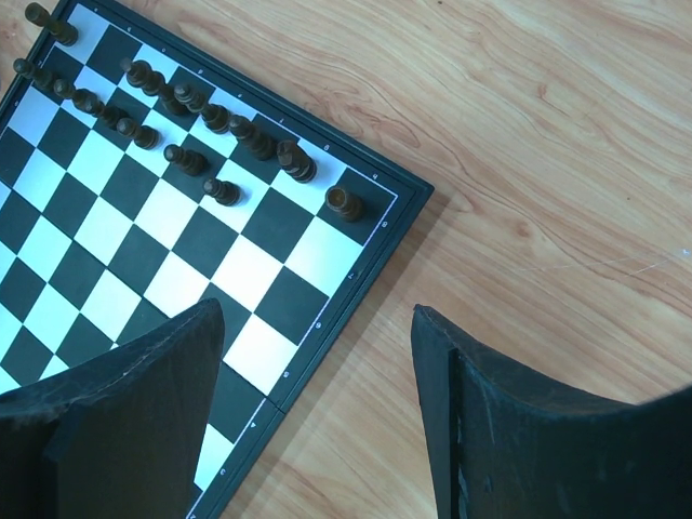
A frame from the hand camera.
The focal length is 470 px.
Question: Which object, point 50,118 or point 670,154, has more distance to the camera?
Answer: Point 50,118.

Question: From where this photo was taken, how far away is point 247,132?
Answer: 259 mm.

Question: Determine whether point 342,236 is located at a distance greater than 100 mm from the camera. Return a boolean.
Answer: True

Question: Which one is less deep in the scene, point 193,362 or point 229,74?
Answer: Point 193,362.

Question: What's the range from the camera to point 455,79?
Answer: 289 mm.

